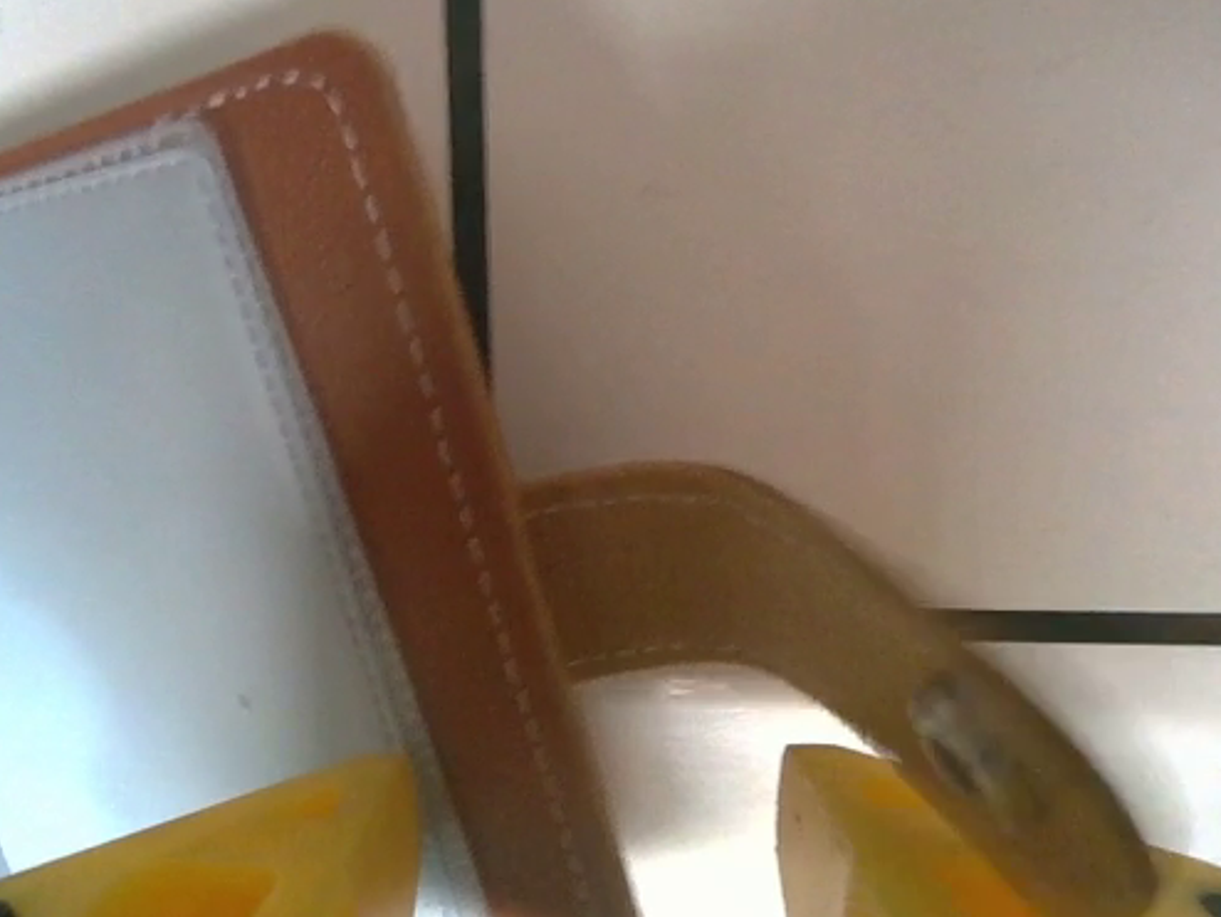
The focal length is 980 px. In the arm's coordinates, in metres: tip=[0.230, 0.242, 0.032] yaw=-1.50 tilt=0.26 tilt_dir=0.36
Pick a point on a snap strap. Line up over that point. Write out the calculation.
Snap strap: at (824, 594)
Where the gripper would land: (600, 773)
Gap right in the picture ≈ 0.023 m
Gap up in the picture ≈ 0.016 m
Picture right, in the arm's axes = (cos(yaw), sin(yaw)) = (cos(-1.50), sin(-1.50)) = (0.071, -0.997)
Picture up, in the arm's axes = (-sin(yaw), cos(yaw)) = (0.997, 0.071)
Move = gap right × picture right + gap up × picture up = 0.023 × (0.071, -0.997) + 0.016 × (0.997, 0.071) = (0.018, -0.022) m
New position = tip + move = (0.230, 0.242) + (0.018, -0.022) = (0.248, 0.220) m
Distance to move = √(0.018² + (-0.022)²) = 0.028 m
Lined up to begin with (within 0.02 m)? 0.028 ≥ 0.02, so no
